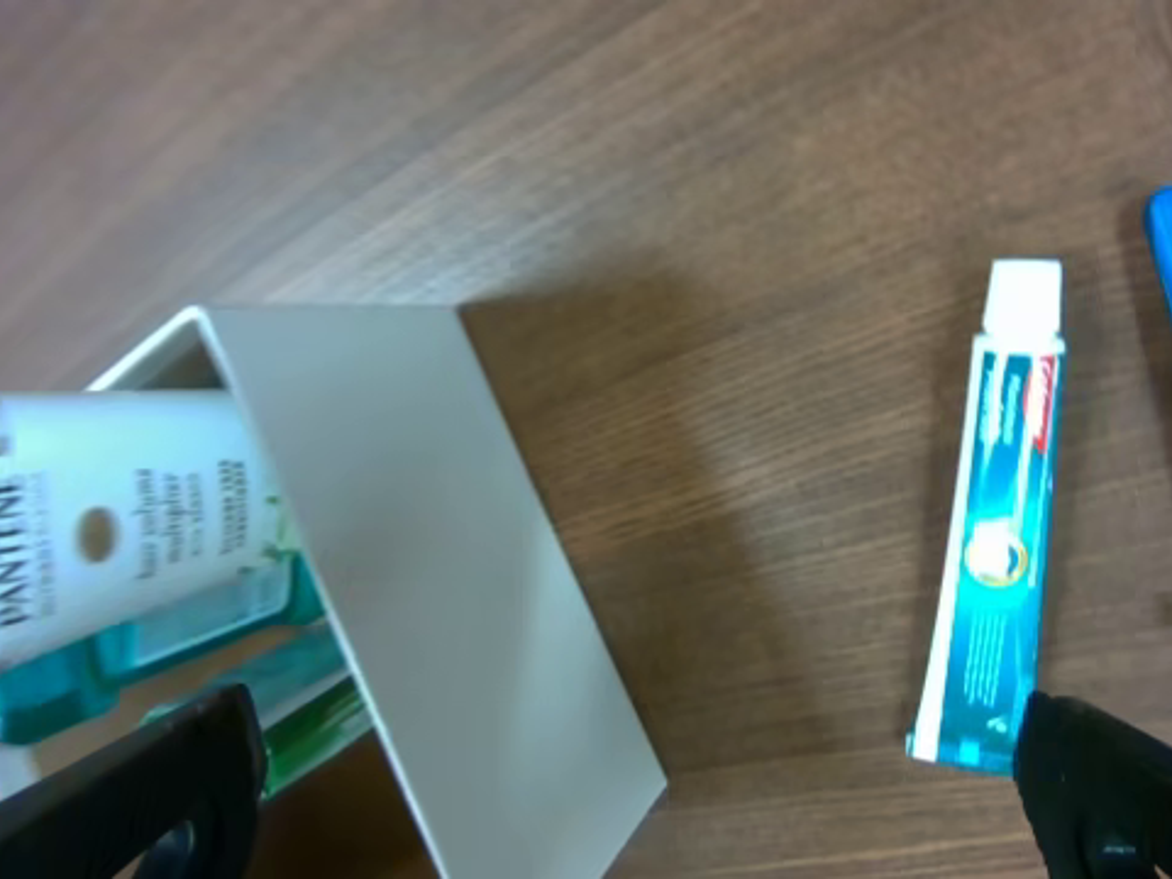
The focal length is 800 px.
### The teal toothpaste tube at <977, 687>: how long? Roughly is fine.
Approximately 143 mm

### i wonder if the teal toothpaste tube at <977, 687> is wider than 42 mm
No

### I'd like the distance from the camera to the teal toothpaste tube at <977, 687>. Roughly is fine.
Approximately 217 mm

